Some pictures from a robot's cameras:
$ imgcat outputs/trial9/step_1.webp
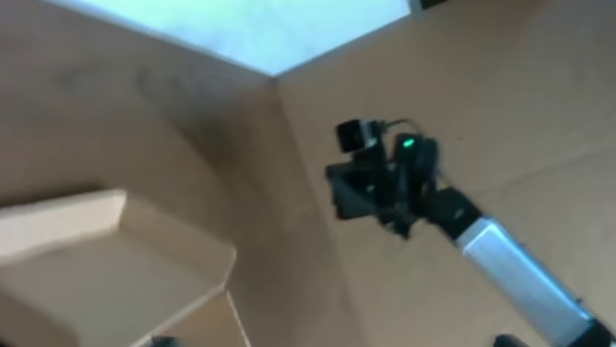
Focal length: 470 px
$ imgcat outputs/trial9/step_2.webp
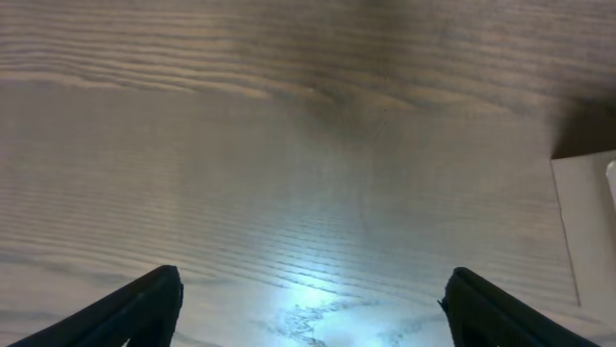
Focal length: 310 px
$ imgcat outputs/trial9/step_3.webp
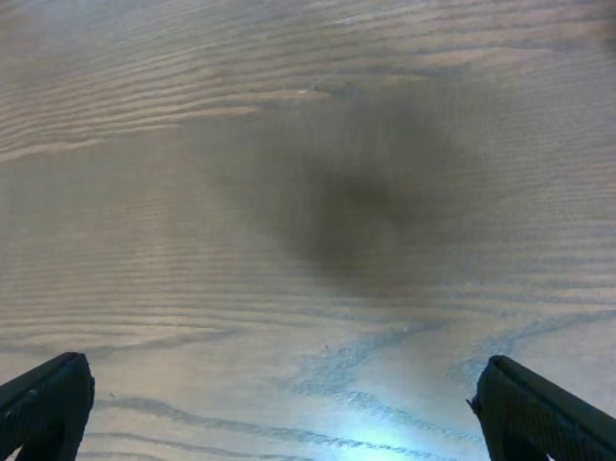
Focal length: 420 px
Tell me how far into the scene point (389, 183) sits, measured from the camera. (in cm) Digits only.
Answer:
31.3
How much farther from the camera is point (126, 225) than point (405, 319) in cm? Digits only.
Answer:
6.9
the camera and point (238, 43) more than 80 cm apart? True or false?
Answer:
false
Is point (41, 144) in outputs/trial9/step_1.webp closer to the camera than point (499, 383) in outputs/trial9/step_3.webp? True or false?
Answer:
false
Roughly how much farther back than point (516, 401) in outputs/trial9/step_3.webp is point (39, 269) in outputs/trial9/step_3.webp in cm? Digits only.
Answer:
28.6
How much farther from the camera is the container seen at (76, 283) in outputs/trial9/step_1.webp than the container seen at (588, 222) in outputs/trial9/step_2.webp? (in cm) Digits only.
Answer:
12.9
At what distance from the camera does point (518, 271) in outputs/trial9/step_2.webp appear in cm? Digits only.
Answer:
27.9
